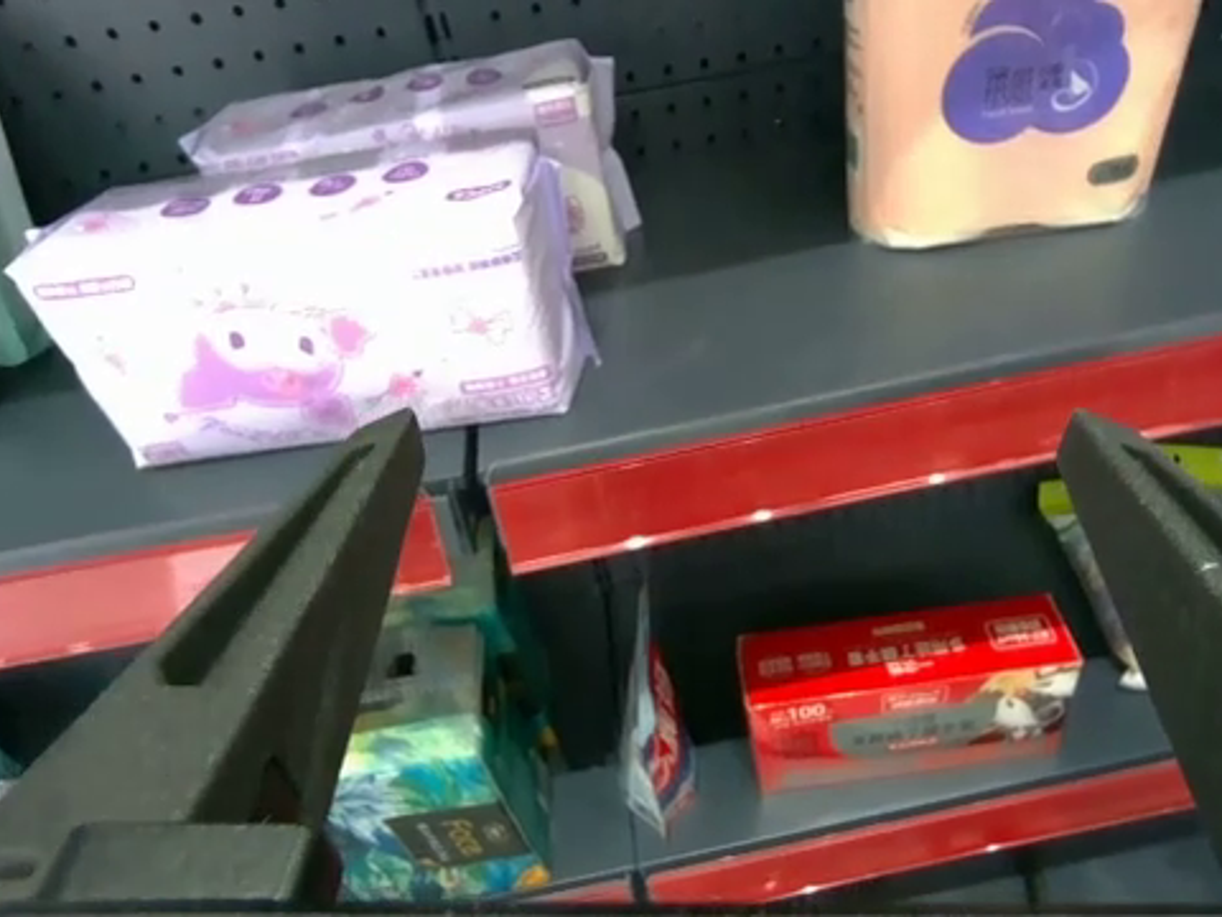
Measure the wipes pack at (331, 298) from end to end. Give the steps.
Physical size ≈ 22.7 cm
Edge pixels: (53, 335), (568, 268)
Size in pixels = √((568 − 53)² + (335 − 268)²) = 519 px
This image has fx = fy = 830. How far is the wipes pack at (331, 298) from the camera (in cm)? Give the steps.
Depth = focal length × physical size ÷ size in pixels = 830 × 22.7 ÷ 519 = 36.3 cm
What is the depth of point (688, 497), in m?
0.366
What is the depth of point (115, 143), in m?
0.554
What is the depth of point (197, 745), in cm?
7.3
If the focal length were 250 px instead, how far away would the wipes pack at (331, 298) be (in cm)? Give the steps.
Depth = focal length × physical size ÷ size in pixels = 250 × 22.7 ÷ 519 = 10.9 cm
